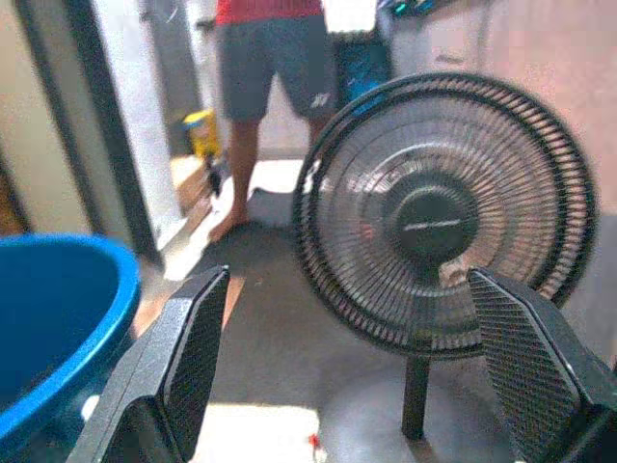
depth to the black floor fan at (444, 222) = 424 mm
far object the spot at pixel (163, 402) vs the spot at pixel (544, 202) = the spot at pixel (544, 202)
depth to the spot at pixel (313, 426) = 764 mm
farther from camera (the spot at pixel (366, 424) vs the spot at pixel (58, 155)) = the spot at pixel (58, 155)
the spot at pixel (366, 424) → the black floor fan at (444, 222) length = 502 mm
